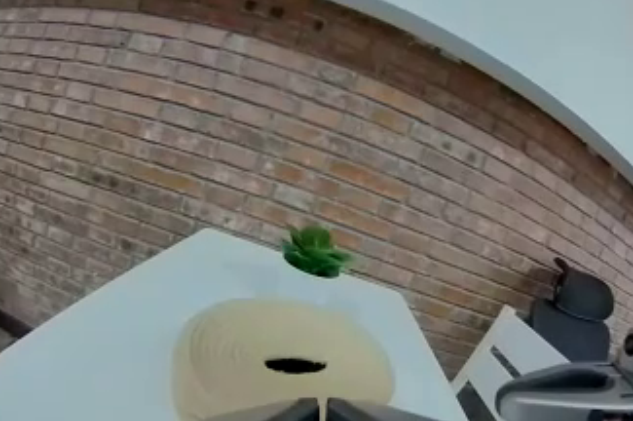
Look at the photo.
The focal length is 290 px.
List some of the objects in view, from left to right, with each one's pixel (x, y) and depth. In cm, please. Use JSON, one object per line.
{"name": "green potted plant", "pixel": [310, 250], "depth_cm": 48.8}
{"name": "black office chair", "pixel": [575, 316], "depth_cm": 72.3}

